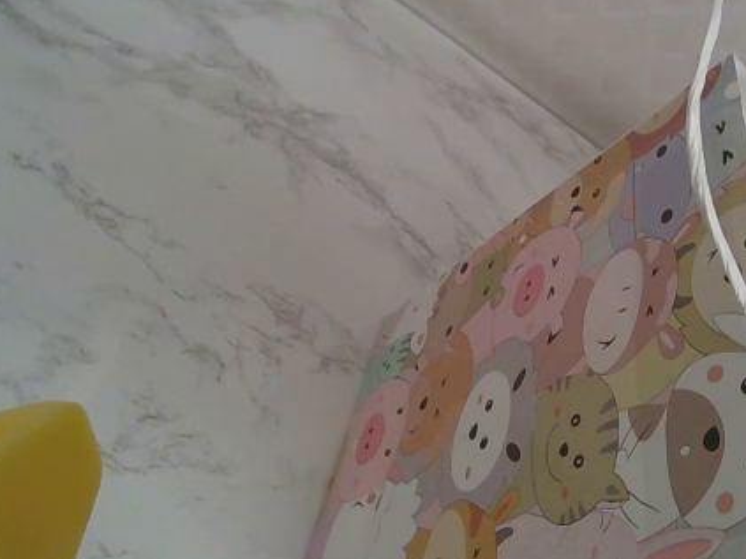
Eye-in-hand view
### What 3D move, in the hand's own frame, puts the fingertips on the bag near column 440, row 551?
0.1 centimeters left, then 15.8 centimeters down, then 9.8 centimeters forward

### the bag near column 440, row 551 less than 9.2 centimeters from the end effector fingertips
No

